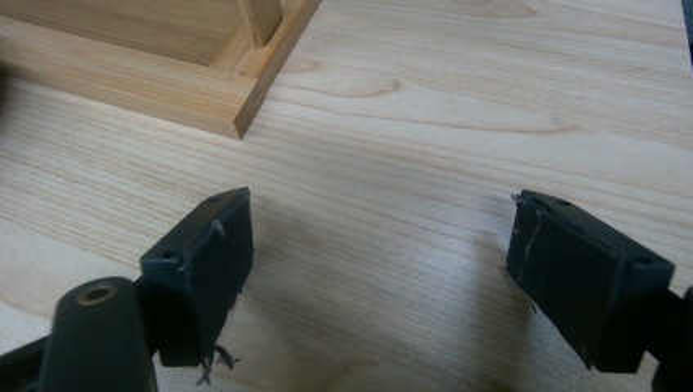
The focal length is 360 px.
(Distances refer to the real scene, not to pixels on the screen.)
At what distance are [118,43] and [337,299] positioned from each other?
0.135 metres

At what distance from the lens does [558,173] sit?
118 millimetres

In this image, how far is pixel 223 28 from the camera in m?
0.145

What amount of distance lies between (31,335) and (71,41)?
10.6 cm

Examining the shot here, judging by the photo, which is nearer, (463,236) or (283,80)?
(463,236)

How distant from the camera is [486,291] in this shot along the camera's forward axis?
10.0cm

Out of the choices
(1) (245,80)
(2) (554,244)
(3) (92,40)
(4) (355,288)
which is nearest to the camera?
(2) (554,244)

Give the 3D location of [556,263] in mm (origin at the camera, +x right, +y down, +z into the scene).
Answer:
(44, 14, 74)

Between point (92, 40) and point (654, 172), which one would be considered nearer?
point (654, 172)

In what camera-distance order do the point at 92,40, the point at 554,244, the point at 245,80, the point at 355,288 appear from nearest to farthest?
the point at 554,244 < the point at 355,288 < the point at 245,80 < the point at 92,40

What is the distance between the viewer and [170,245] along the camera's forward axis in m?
0.062

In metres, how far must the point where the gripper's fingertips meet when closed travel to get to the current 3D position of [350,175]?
0.016

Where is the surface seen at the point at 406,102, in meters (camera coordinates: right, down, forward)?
(0.023, -0.035, 0.133)

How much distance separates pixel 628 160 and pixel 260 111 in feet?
0.426

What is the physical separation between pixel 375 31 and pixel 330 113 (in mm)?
49

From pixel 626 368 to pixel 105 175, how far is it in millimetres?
148

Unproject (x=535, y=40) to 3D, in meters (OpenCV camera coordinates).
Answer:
(0.080, -0.066, 0.149)

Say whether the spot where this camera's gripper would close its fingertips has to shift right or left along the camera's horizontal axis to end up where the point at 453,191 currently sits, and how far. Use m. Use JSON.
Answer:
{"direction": "right", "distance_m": 0.026}

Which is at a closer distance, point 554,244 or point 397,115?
point 554,244

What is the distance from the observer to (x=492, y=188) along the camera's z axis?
115 mm

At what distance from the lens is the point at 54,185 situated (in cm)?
11.7

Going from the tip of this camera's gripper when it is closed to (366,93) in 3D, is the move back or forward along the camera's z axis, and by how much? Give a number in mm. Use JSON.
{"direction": "forward", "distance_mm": 22}

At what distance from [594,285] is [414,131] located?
76 mm

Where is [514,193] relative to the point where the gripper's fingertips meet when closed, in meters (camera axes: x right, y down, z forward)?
(0.045, -0.007, 0.002)

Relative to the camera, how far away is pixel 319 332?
95 millimetres

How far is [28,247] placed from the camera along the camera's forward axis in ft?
0.349

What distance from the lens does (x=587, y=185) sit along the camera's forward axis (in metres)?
0.116
